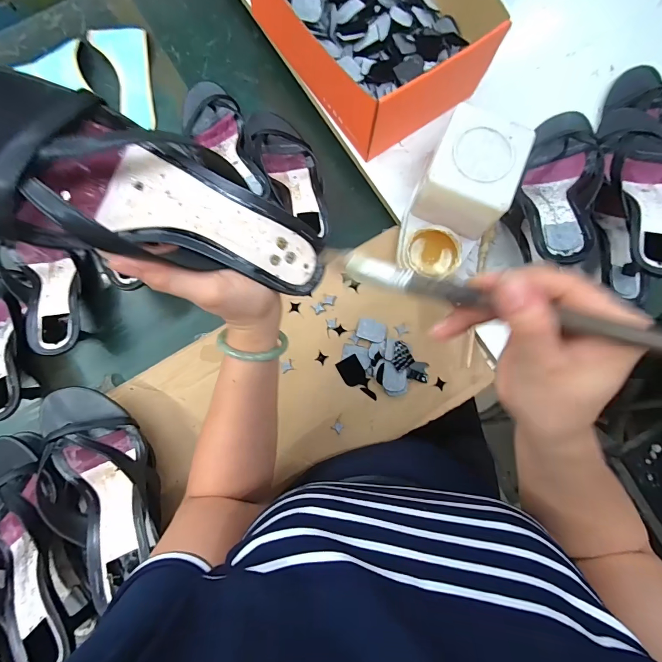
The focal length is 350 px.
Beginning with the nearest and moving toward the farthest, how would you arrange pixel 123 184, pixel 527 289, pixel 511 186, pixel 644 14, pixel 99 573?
pixel 527 289 → pixel 123 184 → pixel 99 573 → pixel 511 186 → pixel 644 14

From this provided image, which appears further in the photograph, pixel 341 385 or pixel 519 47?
pixel 519 47

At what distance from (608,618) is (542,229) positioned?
342 mm

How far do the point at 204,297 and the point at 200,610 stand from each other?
178 millimetres

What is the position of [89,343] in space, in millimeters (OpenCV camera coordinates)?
(-336, 17, 492)

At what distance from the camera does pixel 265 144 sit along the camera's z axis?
1.717 feet

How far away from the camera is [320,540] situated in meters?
0.227

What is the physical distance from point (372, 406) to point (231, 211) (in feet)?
1.022

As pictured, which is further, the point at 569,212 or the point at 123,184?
the point at 569,212

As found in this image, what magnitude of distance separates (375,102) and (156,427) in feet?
1.534

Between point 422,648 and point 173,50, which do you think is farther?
point 173,50

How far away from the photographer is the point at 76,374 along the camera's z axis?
0.487 m

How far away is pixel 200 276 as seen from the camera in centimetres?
22.9

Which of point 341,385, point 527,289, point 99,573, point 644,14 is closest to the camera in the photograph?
point 527,289

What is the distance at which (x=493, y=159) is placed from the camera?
393 millimetres

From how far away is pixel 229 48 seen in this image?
564 millimetres

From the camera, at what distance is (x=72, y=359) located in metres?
0.486

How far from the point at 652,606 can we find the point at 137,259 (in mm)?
406

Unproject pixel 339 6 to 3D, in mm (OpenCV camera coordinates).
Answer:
(11, -434, 472)

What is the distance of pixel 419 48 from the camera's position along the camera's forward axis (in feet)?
1.544

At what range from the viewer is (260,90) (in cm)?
56.4

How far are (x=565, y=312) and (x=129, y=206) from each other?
264 millimetres

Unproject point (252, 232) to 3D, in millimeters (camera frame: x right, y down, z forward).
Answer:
(-57, -71, 254)
